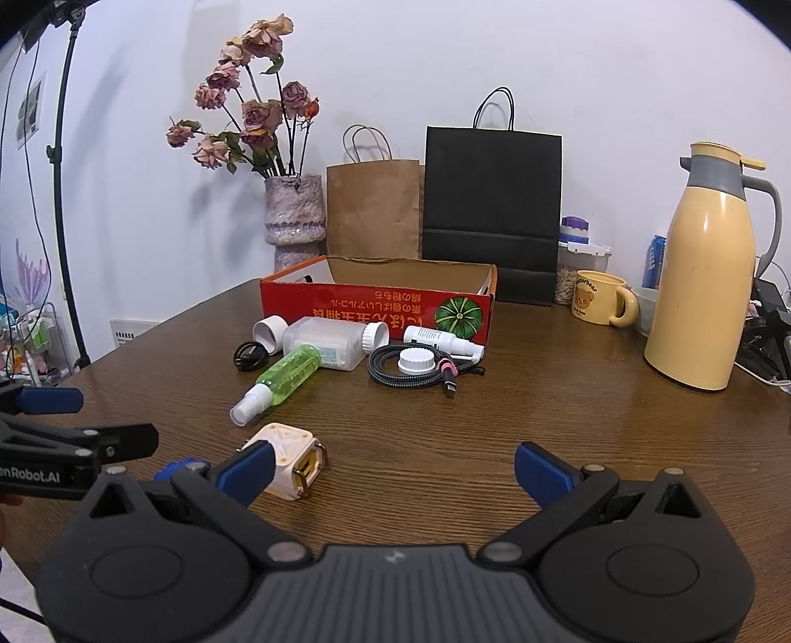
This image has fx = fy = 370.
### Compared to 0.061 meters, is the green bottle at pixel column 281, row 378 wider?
nope

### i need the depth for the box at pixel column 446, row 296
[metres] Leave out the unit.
0.444

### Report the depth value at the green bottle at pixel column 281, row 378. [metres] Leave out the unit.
0.335

